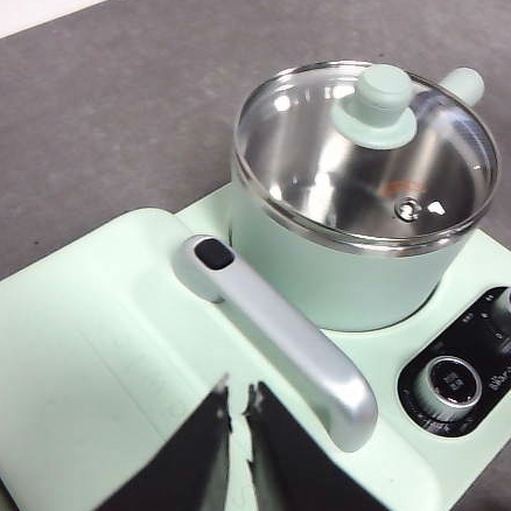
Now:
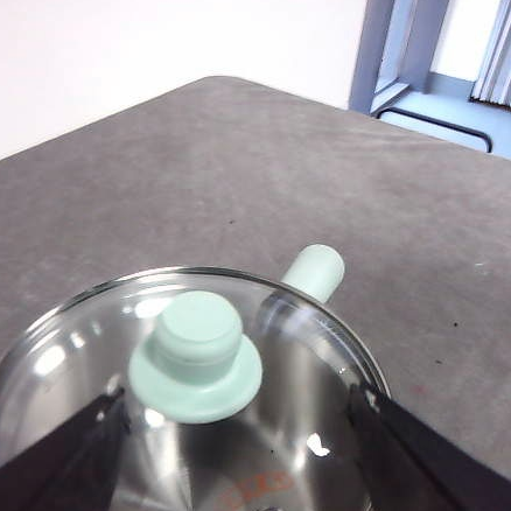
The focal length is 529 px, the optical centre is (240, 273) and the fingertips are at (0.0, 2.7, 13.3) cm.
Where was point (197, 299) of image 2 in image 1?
[386, 70]
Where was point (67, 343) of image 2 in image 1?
[291, 98]
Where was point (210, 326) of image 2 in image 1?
[394, 85]
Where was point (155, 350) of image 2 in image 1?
[350, 103]
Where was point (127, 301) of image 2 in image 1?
[329, 83]
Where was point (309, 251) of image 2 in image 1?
[459, 72]
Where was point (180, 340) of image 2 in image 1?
[374, 89]
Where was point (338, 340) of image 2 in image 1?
[473, 134]
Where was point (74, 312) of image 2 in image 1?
[299, 76]
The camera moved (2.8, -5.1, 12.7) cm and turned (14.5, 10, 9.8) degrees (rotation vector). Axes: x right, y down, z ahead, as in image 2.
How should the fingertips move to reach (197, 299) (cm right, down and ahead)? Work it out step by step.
In image 1: (386, 70)
Lens distortion: small
Without the rotation = (386, 70) rotated by (-14.5, -10, -9.8) degrees = (262, 204)
Disparity in y = 204 - 299 = -95 px
Pixels from centre = 204 - 273 = -69 px
Depth = (focal length * move down - pixels from centre * move ahead) / disparity = (529 * (-5.1) - (-69) * 12.7) / (-95) = (-2697.9 - (-876.3)) / (-95) = -1821.6 / (-95) = 19.2 cm
Right of the camera = (x - centre x) * depth / focal length = (197 - 240) * 19.2 / 529 = -1.6 cm
Down from the camera = (y - centre y) * depth / focal length = (299 - 273) * 19.2 / 529 = 0.9 cm
Offset = (right, down, depth) - fingertips = (-1.6, 0.9, 19.2) - (0.0, 2.7, 13.3) = (-1.6, -1.8, 5.9) cm
If I closed now, would that point be between the fingertips? no
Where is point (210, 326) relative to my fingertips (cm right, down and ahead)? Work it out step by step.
In image 1: (394, 85)
Lens distortion: small
Without the rotation = (394, 85) rotated by (-14.5, -10, -9.8) degrees = (272, 215)
Disparity in y = 215 - 326 = -111 px
Pixels from centre = 215 - 273 = -58 px
Depth = (focal length * move down - pixels from centre * move ahead) / disparity = (529 * (-5.1) - (-58) * 12.7) / (-111) = (-2697.9 - (-736.6)) / (-111) = -1961.3 / (-111) = 17.7 cm
Right of the camera = (x - centre x) * depth / focal length = (210 - 240) * 17.7 / 529 = -1.0 cm
Down from the camera = (y - centre y) * depth / focal length = (326 - 273) * 17.7 / 529 = 1.8 cm
Offset = (right, down, depth) - fingertips = (-1.0, 1.8, 17.7) - (0.0, 2.7, 13.3) = (-1.0, -0.9, 4.4) cm
If I closed now, would that point be between the fingertips? no
